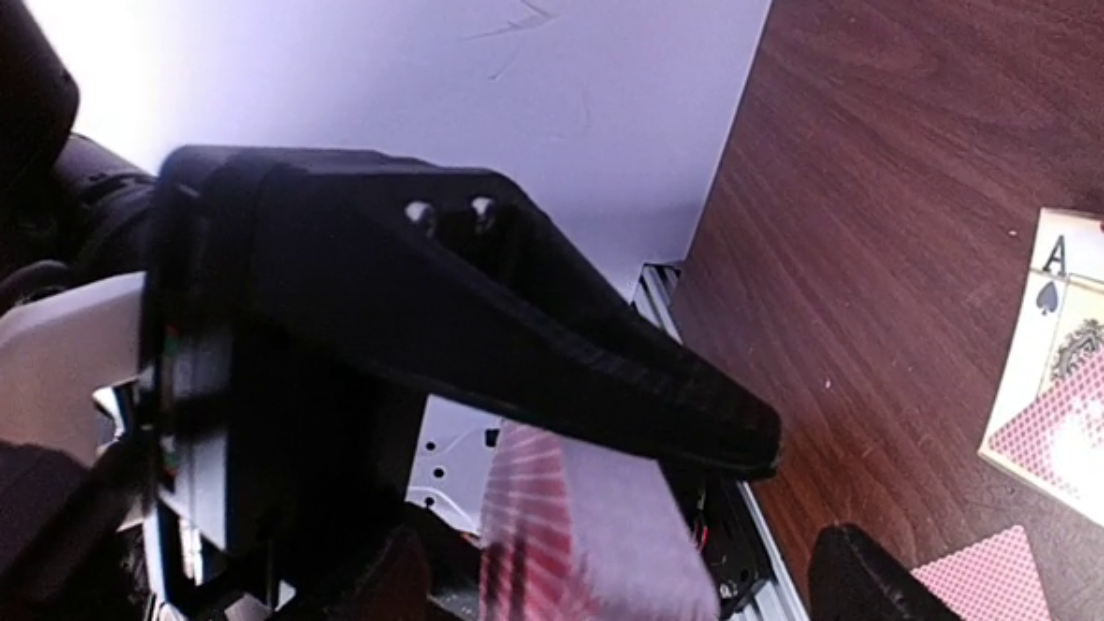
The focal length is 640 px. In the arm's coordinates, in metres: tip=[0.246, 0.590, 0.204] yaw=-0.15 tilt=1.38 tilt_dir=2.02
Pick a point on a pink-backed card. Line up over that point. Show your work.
Pink-backed card: at (987, 582)
Going straight down, the gripper lands at: (618, 566)
Offset right in the image ≈ -0.080 m, ignoring height (the point only appears right of the landing spot because of the viewpoint)
Offset up in the image ≈ -0.023 m
Image right, in the arm's axes = (cos(yaw), sin(yaw)) = (cos(-0.15), sin(-0.15)) = (0.989, -0.149)
Image up, in the arm's axes = (-sin(yaw), cos(yaw)) = (0.149, 0.989)
Move = offset right × image right + offset up × image up = -0.080 × (0.989, -0.149) + (-0.023) × (0.149, 0.989) = (-0.083, -0.011) m
Target = tip + move = (0.246, 0.590) + (-0.083, -0.011) = (0.163, 0.579) m
Length of the move = √((-0.083)² + (-0.011)²) = 0.084 m
Lined up to begin with (within 0.02 m)? 0.084 ≥ 0.02, so no
